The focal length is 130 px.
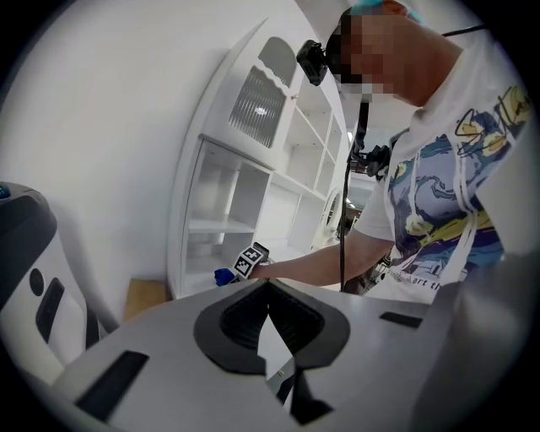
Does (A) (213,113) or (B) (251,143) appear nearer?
(A) (213,113)

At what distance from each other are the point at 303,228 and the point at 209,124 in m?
1.004

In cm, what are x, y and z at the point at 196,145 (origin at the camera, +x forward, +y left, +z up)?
(27.6, 18.4, 17.6)

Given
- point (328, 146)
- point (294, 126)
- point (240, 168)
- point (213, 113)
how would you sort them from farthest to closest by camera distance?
1. point (328, 146)
2. point (294, 126)
3. point (240, 168)
4. point (213, 113)

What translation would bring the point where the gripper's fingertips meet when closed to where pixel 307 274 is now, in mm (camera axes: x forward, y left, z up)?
(204, -96, -107)

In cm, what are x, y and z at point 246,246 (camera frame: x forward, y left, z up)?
(53.9, 9.4, -14.0)

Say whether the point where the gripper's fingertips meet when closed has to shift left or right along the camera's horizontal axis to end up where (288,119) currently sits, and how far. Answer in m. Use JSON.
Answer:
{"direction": "right", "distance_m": 0.071}

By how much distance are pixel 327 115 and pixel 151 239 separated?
123.1cm

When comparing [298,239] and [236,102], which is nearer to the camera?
[236,102]

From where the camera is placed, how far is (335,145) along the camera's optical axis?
0.934 metres

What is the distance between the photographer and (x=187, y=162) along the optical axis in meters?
0.299

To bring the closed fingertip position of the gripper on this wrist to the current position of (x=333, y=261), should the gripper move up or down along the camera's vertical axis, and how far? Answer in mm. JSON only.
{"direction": "down", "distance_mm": 65}

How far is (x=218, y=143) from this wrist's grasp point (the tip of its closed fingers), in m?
0.343

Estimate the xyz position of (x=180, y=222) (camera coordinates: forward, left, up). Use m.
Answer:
(0.309, 0.242, -0.021)

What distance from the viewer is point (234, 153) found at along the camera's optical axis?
351mm

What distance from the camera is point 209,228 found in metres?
0.389

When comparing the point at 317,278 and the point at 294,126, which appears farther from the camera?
the point at 294,126

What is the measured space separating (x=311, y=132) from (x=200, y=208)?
0.706m

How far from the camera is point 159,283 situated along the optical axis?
16.72 inches

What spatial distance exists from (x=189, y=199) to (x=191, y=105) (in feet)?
1.381

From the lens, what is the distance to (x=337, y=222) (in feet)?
6.875

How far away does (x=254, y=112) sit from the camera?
34.8 cm

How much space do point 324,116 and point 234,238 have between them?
989mm

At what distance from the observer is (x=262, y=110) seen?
36.5 cm

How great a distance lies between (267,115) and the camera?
383mm

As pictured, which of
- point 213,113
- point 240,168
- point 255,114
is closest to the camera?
point 213,113

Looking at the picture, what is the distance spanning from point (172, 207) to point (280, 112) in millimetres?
535
